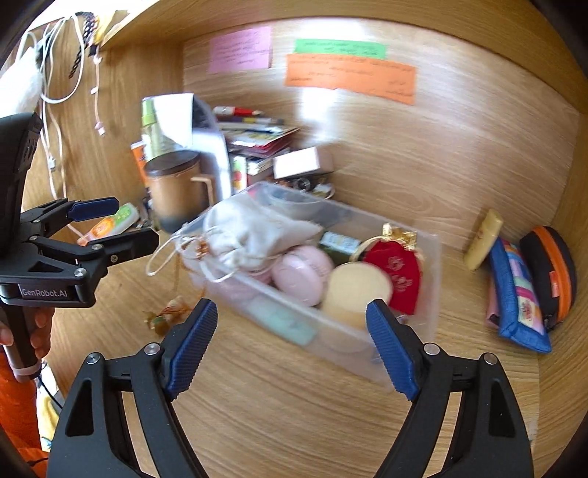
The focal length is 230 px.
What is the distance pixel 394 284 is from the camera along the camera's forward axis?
21.0 centimetres

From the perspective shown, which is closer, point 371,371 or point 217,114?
point 371,371

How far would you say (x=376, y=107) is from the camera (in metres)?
0.276

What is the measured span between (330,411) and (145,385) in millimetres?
164

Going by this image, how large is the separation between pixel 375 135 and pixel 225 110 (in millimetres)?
256

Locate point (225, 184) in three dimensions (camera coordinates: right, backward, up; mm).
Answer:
(-99, -332, 92)

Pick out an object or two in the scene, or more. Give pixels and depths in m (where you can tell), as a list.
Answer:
- white drawstring pouch [254,228]: 0.182 m
- brown lidded mug [176,188]: 0.288 m
- small gold charm [165,316]: 0.206 m
- black-orange pouch [551,272]
- cream round case [358,289]: 0.176 m
- red pouch [399,272]: 0.210 m

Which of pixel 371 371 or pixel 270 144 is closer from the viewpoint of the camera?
pixel 371 371

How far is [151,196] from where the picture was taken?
0.300 meters

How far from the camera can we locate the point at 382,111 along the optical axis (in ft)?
0.905

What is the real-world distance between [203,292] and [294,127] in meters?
0.294

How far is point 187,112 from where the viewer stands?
0.218 m

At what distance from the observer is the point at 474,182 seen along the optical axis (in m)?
0.257

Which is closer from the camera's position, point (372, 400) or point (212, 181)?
point (372, 400)

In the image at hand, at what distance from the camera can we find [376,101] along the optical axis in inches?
10.65

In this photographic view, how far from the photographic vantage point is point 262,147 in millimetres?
290

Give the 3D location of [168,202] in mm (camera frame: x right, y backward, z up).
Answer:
(-179, -296, 61)
